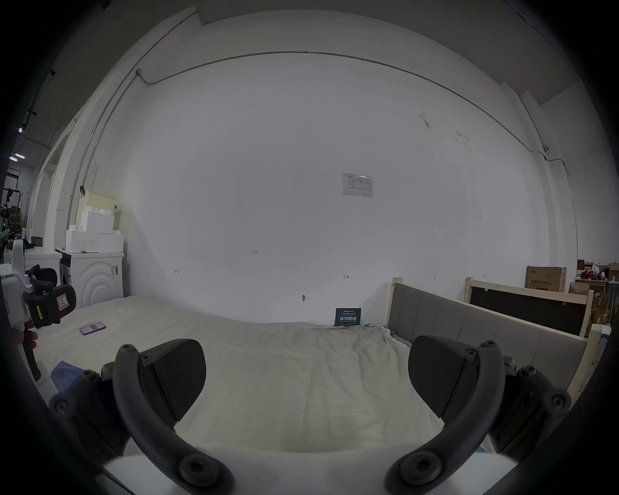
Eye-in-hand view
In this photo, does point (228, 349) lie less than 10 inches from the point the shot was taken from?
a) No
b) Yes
a

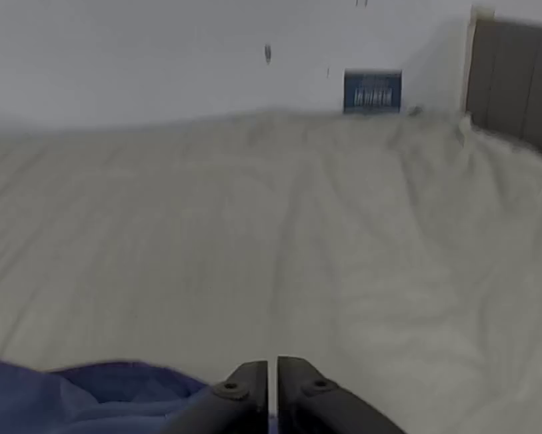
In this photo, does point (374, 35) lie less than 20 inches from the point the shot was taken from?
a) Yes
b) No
b

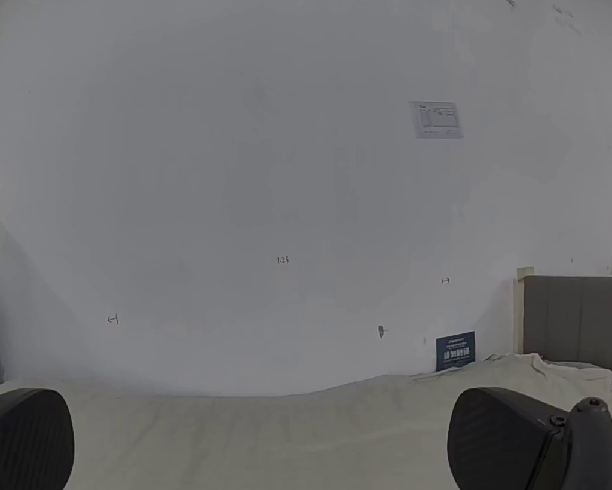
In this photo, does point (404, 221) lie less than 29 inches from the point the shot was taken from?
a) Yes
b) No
b

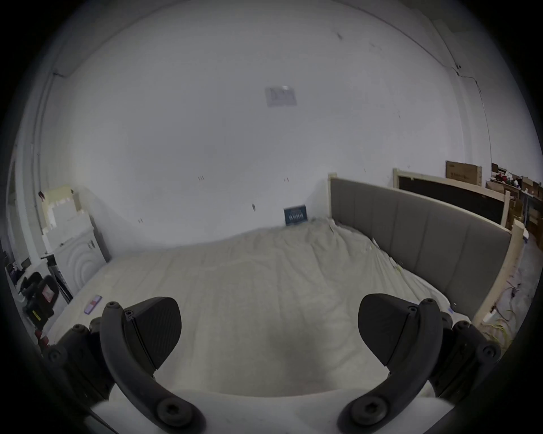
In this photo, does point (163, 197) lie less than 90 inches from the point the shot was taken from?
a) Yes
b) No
a

